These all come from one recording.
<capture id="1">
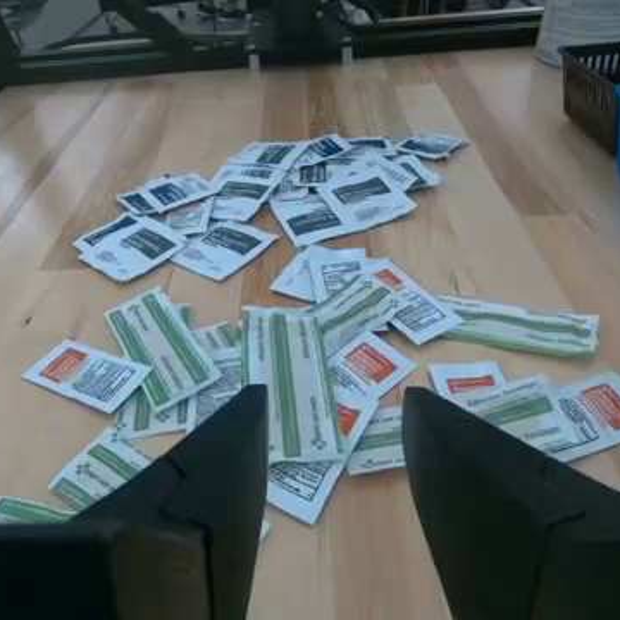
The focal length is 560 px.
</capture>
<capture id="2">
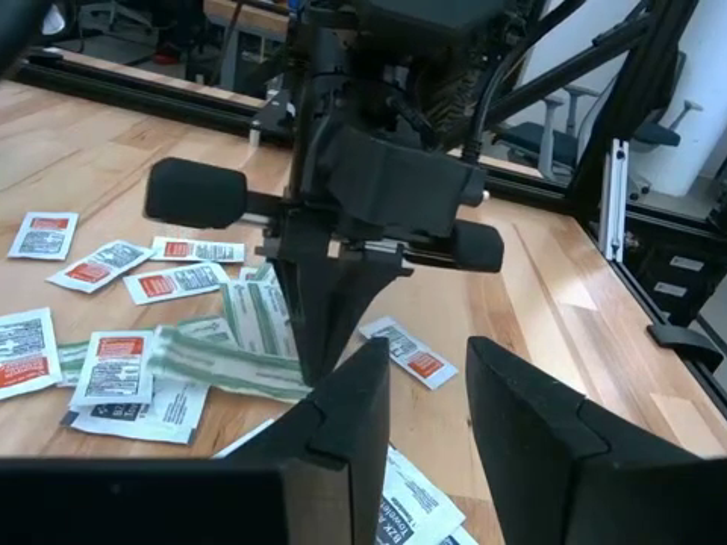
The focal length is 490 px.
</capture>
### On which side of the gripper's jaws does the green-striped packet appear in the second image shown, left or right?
left

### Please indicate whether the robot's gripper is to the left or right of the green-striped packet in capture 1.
left

